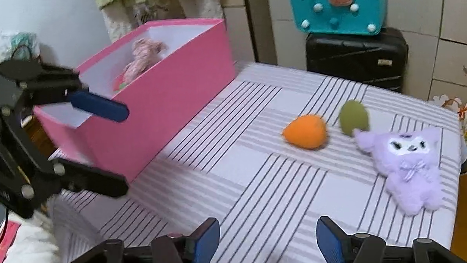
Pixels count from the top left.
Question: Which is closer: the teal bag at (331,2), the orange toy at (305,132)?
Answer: the orange toy

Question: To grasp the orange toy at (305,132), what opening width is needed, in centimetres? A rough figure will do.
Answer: about 5 centimetres

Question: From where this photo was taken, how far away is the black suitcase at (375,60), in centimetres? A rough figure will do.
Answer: about 82 centimetres

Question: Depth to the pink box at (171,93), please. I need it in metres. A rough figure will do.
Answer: about 0.35 metres

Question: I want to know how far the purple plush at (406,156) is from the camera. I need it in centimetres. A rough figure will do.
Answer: about 26 centimetres

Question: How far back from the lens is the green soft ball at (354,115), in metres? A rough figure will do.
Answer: about 0.31 metres

